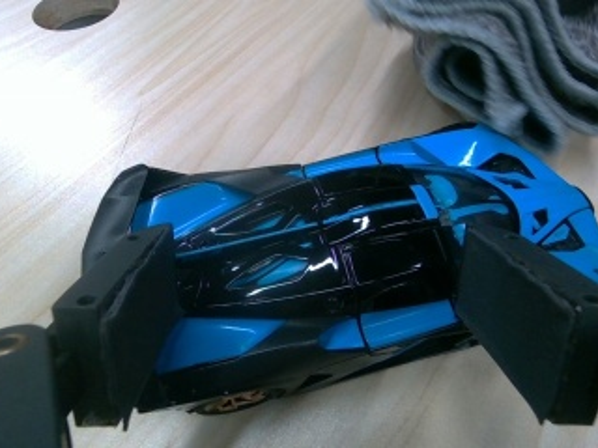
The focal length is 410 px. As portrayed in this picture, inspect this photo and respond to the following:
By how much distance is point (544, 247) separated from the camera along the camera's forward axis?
10.3cm

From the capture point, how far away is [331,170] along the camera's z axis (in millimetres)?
107

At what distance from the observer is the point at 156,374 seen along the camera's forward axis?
8.1cm

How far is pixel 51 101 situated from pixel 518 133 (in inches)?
7.96

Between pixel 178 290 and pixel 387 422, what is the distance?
6.8cm

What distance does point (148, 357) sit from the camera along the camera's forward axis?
0.244 ft

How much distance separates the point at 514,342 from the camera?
7.6cm

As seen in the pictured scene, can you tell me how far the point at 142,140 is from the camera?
0.560ft

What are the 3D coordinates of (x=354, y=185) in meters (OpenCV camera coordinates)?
(0.014, -0.009, 0.101)

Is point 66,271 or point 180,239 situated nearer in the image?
point 180,239

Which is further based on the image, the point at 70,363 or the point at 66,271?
the point at 66,271

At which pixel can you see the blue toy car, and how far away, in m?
(350,271), 0.089 m

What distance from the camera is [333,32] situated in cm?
21.6

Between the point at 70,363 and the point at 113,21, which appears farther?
the point at 113,21

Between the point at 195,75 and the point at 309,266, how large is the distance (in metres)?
0.144

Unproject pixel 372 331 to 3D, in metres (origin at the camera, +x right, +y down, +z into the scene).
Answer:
(0.018, 0.027, 0.101)

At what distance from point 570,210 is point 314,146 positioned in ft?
0.301

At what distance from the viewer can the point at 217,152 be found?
0.167 m
